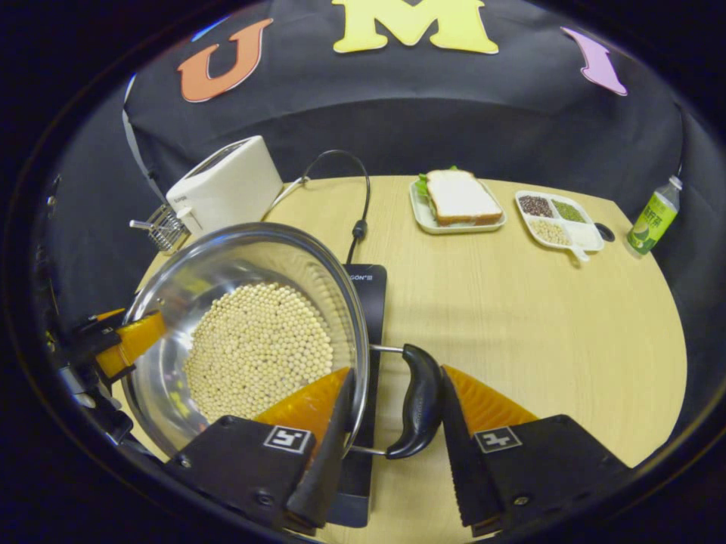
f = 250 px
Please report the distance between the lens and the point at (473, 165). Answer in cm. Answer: 51.8 cm
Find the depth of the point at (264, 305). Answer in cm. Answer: 22.6 cm
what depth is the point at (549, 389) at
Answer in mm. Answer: 182 mm
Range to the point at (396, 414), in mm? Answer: 200 mm
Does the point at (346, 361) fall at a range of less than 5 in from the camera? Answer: No
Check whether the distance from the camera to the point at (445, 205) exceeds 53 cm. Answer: No
